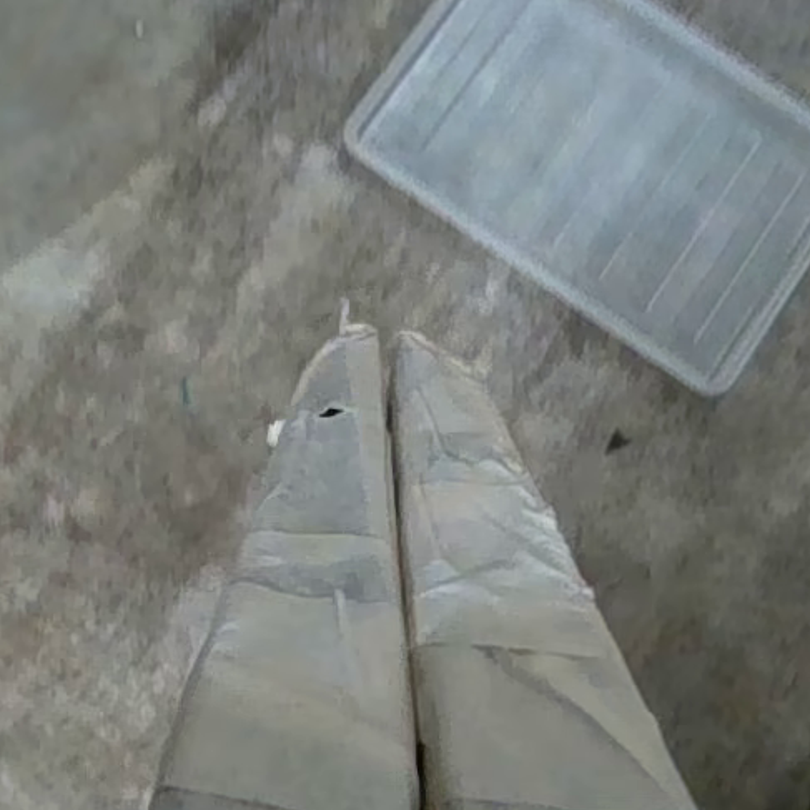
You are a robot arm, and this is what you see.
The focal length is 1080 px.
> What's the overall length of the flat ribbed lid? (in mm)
Physically, the flat ribbed lid is about 274 millimeters in length.
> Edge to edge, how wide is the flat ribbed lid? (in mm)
The physical width of the flat ribbed lid comes out to 188 millimeters.
